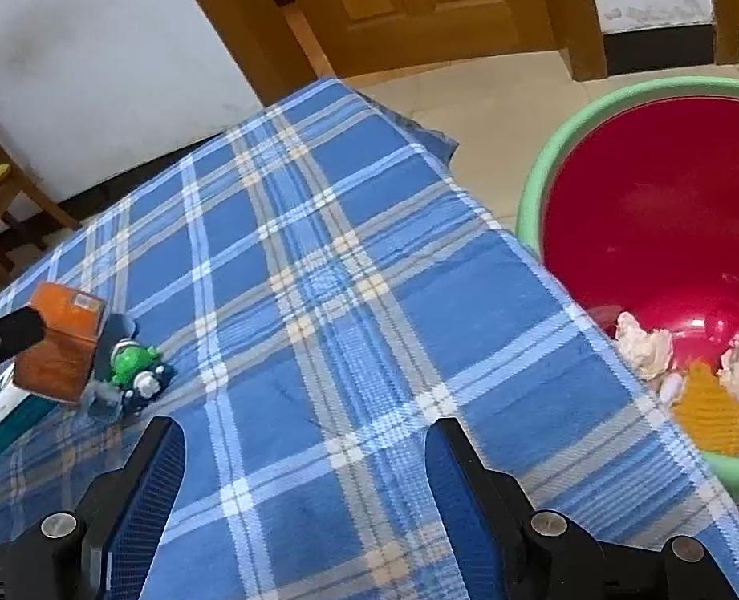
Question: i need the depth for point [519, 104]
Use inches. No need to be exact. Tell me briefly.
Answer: From where the picture was taken, point [519, 104] is about 48 in away.

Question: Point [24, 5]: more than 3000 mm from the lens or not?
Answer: No.

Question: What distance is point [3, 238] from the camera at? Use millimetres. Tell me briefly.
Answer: From the viewpoint of this photo, point [3, 238] is 1840 mm away.

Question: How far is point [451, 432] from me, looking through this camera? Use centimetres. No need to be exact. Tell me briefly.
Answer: In this image, the depth of point [451, 432] is roughly 11 cm.

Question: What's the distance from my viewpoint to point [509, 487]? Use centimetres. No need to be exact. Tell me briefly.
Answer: From the viewpoint of this photo, point [509, 487] is 9 cm away.

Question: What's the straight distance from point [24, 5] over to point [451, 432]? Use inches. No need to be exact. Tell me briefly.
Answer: Taking depth into account, point [24, 5] and point [451, 432] are 67 in apart.

